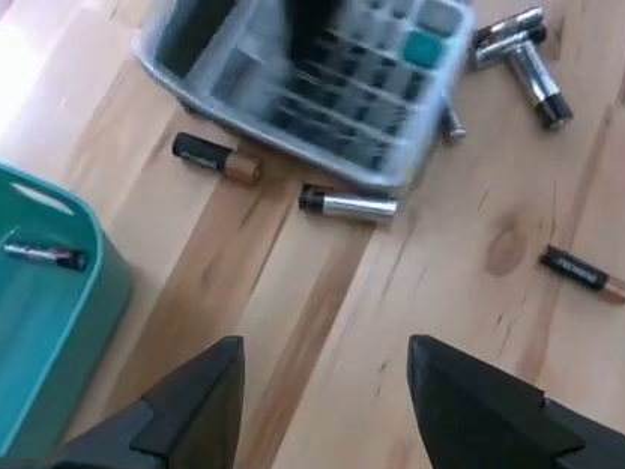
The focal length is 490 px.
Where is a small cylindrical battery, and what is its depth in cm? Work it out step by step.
Position in the image: (214, 157)
Edge pixels: (173, 140), (261, 176)
Apparent size = √((261 - 173)² + (176 - 140)²) = 95 px
Real size ≈ 5.3 cm
Depth = focal length × real size / apparent size = 490 × 5.3 / 95 = 27.3 cm
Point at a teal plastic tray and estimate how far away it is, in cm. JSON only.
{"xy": [42, 308], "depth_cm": 25.7}
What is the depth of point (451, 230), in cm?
25.5
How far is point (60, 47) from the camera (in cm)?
29.8
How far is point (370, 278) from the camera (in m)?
0.252
